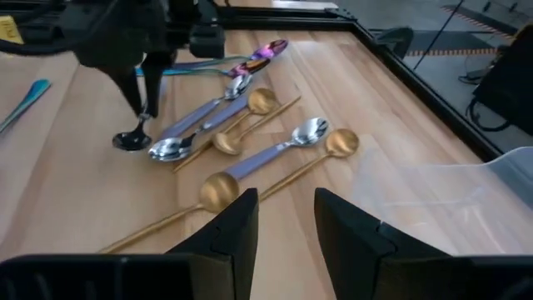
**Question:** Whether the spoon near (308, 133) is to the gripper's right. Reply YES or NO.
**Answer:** YES

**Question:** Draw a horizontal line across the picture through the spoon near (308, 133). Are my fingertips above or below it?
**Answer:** below

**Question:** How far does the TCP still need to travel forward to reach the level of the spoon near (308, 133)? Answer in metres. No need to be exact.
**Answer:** around 0.22 metres

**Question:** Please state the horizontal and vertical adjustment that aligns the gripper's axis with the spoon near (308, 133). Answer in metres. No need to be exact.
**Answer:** 0.04 metres to the right and 0.04 metres down

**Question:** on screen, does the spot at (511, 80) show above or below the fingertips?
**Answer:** above

